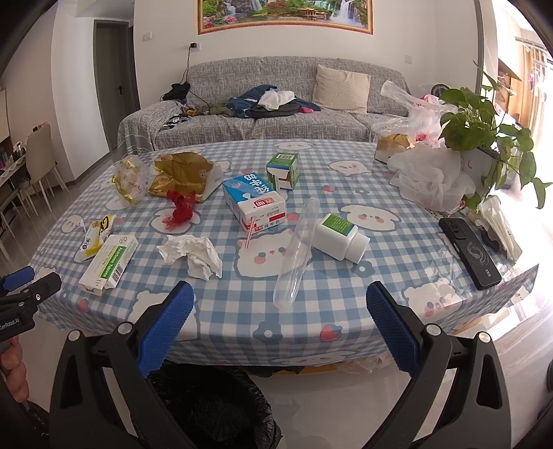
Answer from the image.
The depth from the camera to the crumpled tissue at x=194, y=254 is 251 millimetres.
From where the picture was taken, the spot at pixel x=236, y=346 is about 209 millimetres away.
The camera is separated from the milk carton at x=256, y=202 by 306 millimetres.
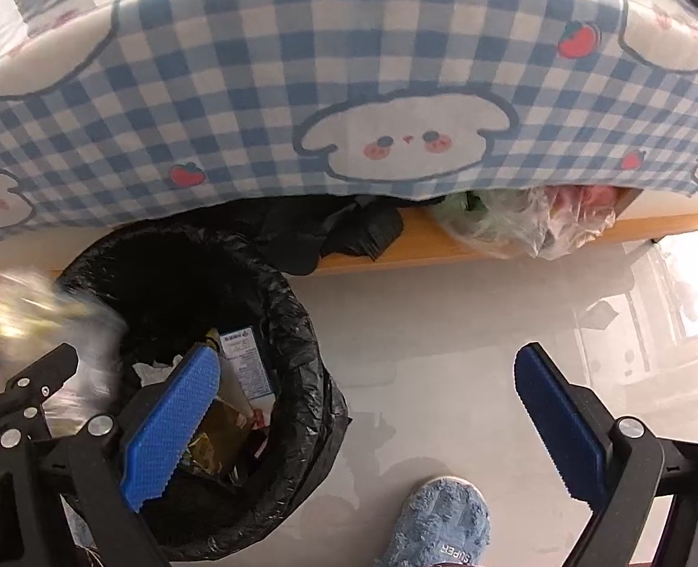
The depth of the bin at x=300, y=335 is 256 millimetres.
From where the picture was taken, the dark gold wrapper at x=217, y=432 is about 348 millimetres away.
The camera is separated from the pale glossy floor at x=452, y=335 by 523 millimetres.
